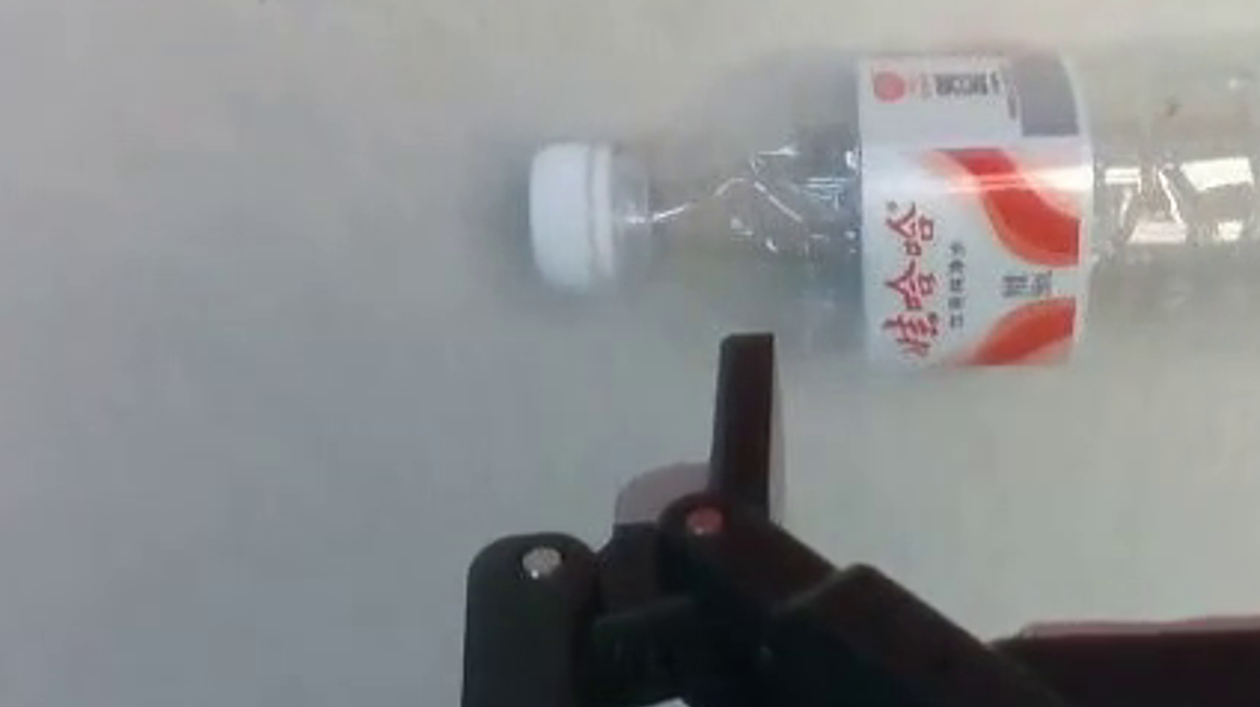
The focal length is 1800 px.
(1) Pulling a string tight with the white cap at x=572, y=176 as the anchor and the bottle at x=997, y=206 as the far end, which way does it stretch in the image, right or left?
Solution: right
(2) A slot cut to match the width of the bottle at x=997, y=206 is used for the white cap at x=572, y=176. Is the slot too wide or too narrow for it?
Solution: too wide
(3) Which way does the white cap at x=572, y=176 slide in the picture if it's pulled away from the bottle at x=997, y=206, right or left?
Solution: left
